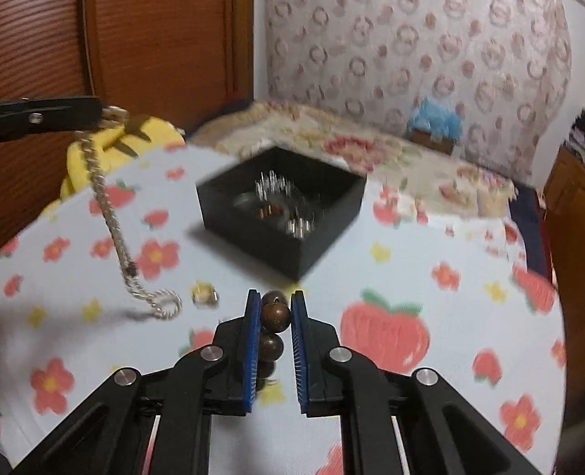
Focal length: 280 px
- What's the spatial distance between the spot at column 279, row 456 and the spot at column 336, row 323?
(A) 0.12 m
(B) 0.23 m
- (A) 0.12 m
- How far off is the spot at column 279, row 456 from whoever took this picture?
(A) 0.10 m
(B) 0.20 m
(C) 0.14 m
(D) 0.29 m
- (C) 0.14 m
- Please report the distance between the lens and the spot at column 502, row 344.
(A) 0.30 m
(B) 0.20 m
- (B) 0.20 m
